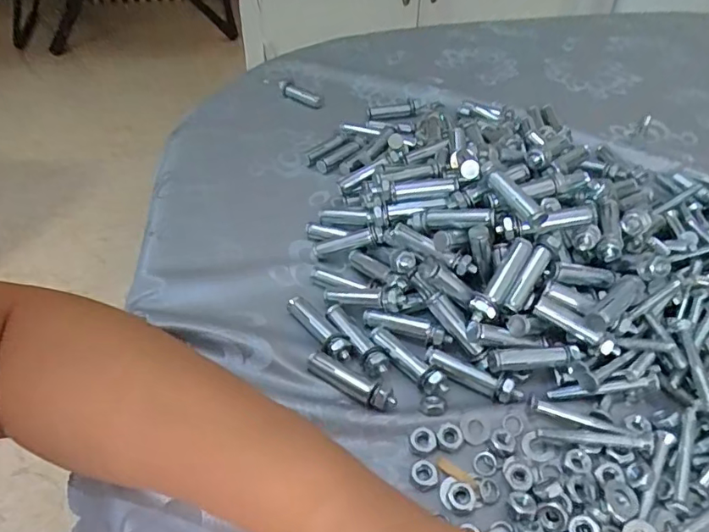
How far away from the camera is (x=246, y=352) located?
0.307 metres

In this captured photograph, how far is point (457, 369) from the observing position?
0.984 feet

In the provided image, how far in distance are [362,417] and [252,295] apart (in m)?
0.113

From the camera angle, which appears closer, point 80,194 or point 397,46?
point 397,46

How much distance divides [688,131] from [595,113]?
87 mm

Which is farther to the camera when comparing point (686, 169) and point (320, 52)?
point (320, 52)

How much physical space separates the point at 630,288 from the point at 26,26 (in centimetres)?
261.4

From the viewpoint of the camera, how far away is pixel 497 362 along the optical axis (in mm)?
284

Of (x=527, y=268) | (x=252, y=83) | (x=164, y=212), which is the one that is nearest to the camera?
(x=527, y=268)

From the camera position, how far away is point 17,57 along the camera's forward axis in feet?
7.199

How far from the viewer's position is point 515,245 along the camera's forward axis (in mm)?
304

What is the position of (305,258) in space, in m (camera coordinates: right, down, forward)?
(-0.034, -0.005, 0.365)

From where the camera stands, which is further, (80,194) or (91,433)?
(80,194)

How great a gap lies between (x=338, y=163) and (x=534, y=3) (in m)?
1.067

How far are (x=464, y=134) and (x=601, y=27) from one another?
1.346 ft

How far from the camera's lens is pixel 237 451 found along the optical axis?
0.204m

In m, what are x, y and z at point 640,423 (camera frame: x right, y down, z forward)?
(0.151, 0.083, 0.277)

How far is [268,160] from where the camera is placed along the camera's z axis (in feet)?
1.499

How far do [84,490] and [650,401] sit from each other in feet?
1.022

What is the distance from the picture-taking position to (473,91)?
0.560 meters

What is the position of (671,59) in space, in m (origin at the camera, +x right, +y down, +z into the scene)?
(0.368, -0.240, 0.611)

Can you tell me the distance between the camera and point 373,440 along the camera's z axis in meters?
0.272

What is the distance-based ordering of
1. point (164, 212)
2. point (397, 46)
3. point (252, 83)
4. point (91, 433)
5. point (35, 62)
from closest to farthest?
1. point (91, 433)
2. point (164, 212)
3. point (252, 83)
4. point (397, 46)
5. point (35, 62)
